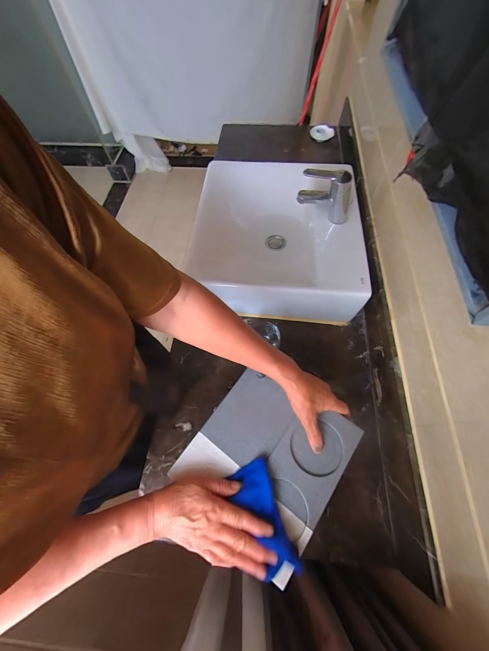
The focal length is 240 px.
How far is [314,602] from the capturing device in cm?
41.5

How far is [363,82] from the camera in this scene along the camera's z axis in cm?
79.3

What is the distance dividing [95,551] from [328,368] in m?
0.498

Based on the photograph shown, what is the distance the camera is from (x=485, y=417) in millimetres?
297

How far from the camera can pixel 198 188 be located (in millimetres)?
1641

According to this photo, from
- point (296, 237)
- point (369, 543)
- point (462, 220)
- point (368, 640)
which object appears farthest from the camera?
point (296, 237)

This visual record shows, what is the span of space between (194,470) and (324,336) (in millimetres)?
403

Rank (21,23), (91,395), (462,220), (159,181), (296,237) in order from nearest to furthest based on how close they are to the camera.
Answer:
(91,395) < (462,220) < (296,237) < (21,23) < (159,181)

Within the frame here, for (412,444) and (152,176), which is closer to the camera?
(412,444)

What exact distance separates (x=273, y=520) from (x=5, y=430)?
1.103 feet

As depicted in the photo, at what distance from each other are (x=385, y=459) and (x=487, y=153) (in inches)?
19.56

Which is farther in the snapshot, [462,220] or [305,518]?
[305,518]

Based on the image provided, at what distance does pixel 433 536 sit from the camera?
355 millimetres

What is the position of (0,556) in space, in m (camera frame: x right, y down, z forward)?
(-0.173, 0.164, 0.172)

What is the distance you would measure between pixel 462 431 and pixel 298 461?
0.747ft

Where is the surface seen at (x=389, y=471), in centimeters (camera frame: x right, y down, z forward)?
(27.5, 27.6, 46.1)

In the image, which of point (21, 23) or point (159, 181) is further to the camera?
point (159, 181)

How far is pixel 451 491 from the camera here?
0.343 metres

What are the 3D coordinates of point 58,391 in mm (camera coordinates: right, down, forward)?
(-141, 50, 184)

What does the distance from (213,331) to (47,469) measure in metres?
0.210

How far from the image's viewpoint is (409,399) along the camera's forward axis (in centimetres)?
43.4

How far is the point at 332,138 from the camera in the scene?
2.794 ft

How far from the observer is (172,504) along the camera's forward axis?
0.328 metres
